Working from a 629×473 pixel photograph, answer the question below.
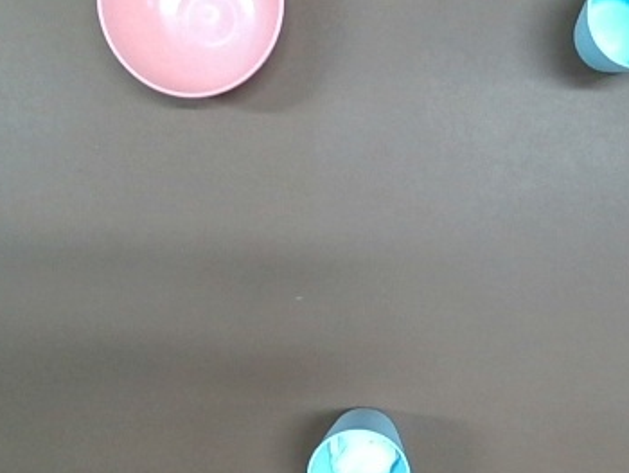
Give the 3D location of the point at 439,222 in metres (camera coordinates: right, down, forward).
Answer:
(0.101, -0.011, 0.555)

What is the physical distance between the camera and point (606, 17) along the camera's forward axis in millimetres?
521

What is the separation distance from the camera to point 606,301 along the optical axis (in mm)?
541

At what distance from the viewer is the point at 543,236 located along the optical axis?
54.4 cm

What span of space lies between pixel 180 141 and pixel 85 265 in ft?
0.43

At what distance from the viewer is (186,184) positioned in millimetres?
581

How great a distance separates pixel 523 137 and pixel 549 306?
137mm

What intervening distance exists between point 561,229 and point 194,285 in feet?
0.99

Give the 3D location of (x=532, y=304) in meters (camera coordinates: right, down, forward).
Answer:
(0.178, 0.055, 0.550)

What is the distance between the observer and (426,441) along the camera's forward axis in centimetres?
57.2

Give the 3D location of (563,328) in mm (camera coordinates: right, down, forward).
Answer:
(203, 75, 548)

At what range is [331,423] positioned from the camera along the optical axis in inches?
22.98

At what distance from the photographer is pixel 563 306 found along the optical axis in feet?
1.79

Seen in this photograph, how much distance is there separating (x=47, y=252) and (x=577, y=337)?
1.459ft

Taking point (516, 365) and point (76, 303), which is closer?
point (516, 365)

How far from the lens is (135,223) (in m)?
0.59

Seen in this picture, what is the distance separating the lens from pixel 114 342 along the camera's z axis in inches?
23.69

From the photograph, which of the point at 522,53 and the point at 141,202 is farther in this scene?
the point at 141,202

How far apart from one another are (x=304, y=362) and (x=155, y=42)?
27.9cm

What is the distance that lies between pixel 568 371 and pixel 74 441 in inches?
16.86
